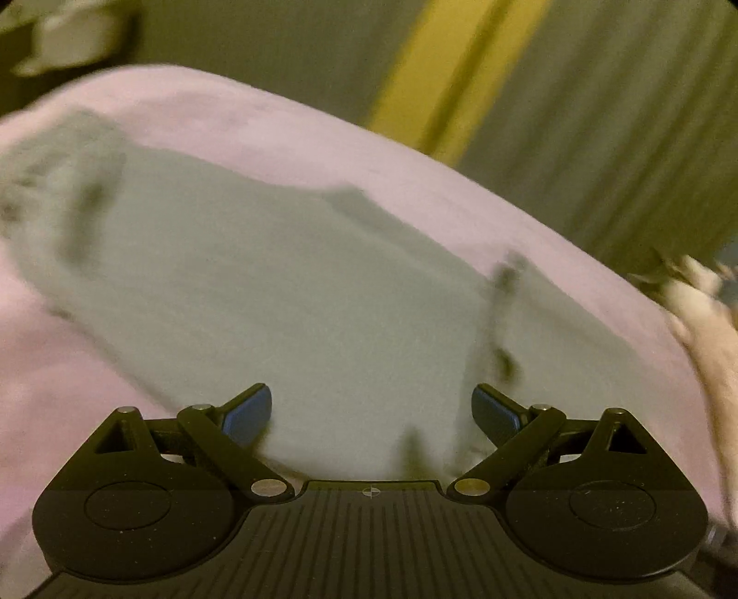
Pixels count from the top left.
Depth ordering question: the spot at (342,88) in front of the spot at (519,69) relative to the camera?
no

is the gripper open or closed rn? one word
Open

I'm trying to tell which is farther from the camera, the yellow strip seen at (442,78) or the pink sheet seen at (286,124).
I'd go with the yellow strip.

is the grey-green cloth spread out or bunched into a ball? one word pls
Spread

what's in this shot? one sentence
A black two-fingered gripper is over a grey-green cloth spread on a pink surface, with a grey backdrop and a yellow vertical strip behind it.

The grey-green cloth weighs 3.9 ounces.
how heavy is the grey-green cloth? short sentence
The grey-green cloth weighs 3.9 ounces.

